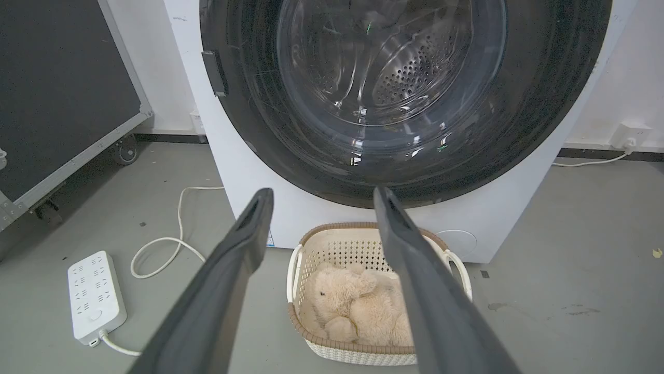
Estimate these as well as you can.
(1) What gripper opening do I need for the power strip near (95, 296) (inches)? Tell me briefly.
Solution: The power strip near (95, 296) is roughly 4.5 inches across.
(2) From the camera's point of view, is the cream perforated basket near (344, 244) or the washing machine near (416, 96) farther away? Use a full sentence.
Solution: Seen from the camera, of the washing machine near (416, 96) and the cream perforated basket near (344, 244) the further one is the cream perforated basket.
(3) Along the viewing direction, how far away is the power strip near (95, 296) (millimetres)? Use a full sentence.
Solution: From where the picture was taken, the power strip near (95, 296) is about 570 millimetres away.
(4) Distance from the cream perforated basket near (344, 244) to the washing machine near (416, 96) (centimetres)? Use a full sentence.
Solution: Measured point to point, the washing machine near (416, 96) and the cream perforated basket near (344, 244) are 33.8 centimetres apart.
